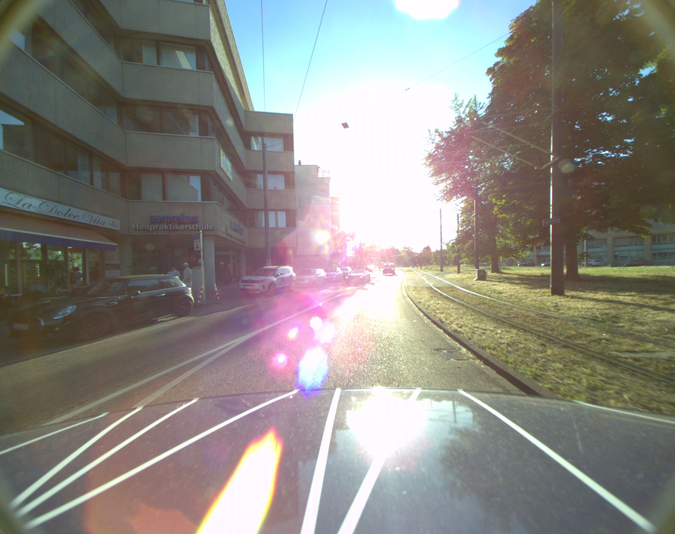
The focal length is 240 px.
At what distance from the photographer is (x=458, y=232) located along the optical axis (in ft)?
83.1

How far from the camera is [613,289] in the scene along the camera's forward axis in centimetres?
976

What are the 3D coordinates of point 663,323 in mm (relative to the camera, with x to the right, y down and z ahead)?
(7374, 1231, 5388)

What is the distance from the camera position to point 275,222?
81.9 feet

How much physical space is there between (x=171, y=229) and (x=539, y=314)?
1782 cm

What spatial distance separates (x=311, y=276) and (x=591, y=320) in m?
15.1

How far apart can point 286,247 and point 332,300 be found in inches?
557

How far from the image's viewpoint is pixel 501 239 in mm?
24835

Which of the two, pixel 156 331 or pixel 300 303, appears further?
pixel 300 303

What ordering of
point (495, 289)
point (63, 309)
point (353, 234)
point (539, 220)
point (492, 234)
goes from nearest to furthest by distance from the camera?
point (63, 309) → point (495, 289) → point (539, 220) → point (492, 234) → point (353, 234)

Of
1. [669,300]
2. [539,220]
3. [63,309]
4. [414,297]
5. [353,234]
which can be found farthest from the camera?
[353,234]

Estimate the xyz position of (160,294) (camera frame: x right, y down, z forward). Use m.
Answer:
(-5.45, 0.75, 7.25)

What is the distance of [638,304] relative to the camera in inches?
278

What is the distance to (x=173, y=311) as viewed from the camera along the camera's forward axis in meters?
7.53

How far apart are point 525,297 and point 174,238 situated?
19188 mm

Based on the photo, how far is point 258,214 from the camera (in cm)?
2466

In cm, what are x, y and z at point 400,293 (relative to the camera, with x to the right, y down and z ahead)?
(368, 142, 1420)

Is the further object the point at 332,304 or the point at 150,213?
the point at 150,213

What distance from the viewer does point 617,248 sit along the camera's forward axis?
190 feet

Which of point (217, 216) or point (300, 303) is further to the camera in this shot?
point (217, 216)

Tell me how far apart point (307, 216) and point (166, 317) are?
33.7 m

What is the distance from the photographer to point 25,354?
5.17 meters

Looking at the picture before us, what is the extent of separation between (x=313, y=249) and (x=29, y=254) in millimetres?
30175
